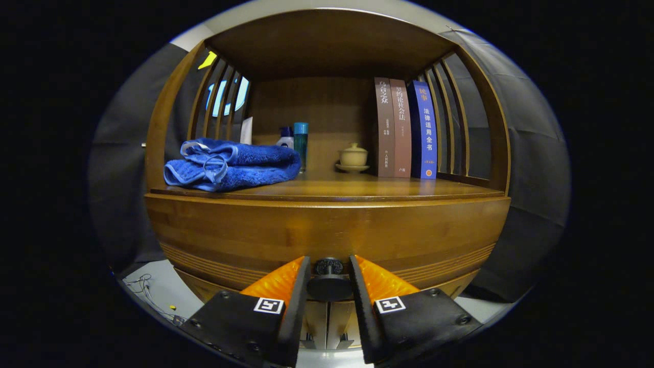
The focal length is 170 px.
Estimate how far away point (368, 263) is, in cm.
11.7
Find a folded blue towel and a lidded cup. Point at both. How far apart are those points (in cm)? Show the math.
Folded blue towel: pixel (232, 163), depth ≈ 16.0 cm
Lidded cup: pixel (353, 157), depth ≈ 37.5 cm
Offset across the image ≈ 16.9 cm
Depth offset = 37.5 − 16.0 = 21.5 cm
Total distance = √(offset across the image² + depth offset²) = √(16.9² + 21.5²) = 27.3 cm
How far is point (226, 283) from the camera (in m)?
0.133
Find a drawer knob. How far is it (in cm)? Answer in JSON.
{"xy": [328, 279], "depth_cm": 10.6}
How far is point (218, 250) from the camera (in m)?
0.129
